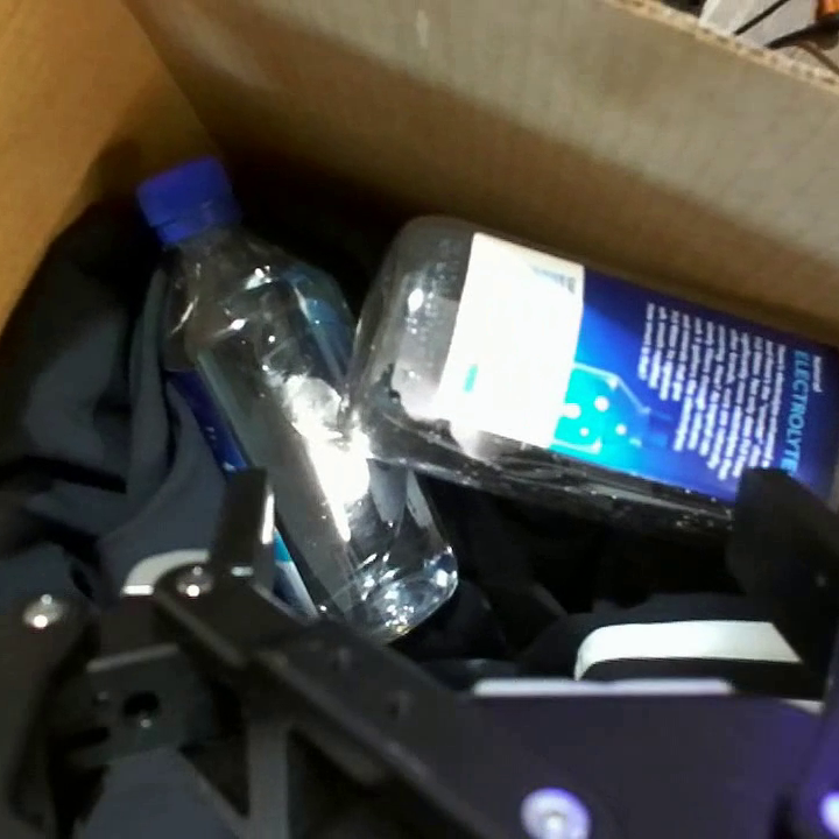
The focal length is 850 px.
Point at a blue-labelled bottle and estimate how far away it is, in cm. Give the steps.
Position in the image: (263, 322)
Endpoints: (173, 170), (404, 633)
Size in the image = sqrt((404 - 173)**2 + (633 - 170)**2) = 517 px
Physical size ~ 18.1 cm
Distance from the camera = focal length * physical size / size in the image = 850 * 18.1 / 517 = 29.8 cm
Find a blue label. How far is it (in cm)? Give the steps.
Position in the image: (703, 392)
Endpoints: (679, 485), (727, 313)
Size in the image = sqrt((727 - 679)**2 + (485 - 313)**2) = 179 px
Physical size ~ 4.7 cm
Distance from the camera = focal length * physical size / size in the image = 850 * 4.7 / 179 = 22.3 cm
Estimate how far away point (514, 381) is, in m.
0.207
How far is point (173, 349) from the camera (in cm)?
28.0
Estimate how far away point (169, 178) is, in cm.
27.1
